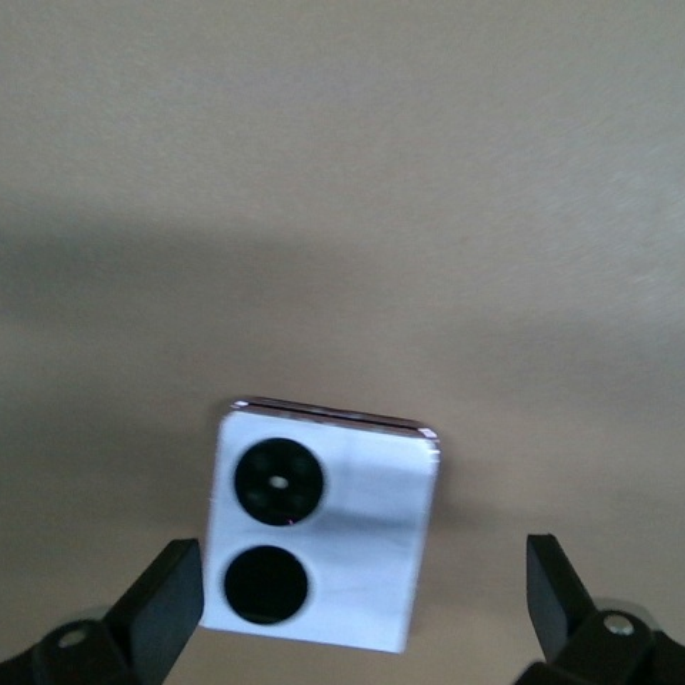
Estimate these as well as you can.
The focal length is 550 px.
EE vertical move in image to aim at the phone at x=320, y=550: down
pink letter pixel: pink letter not found
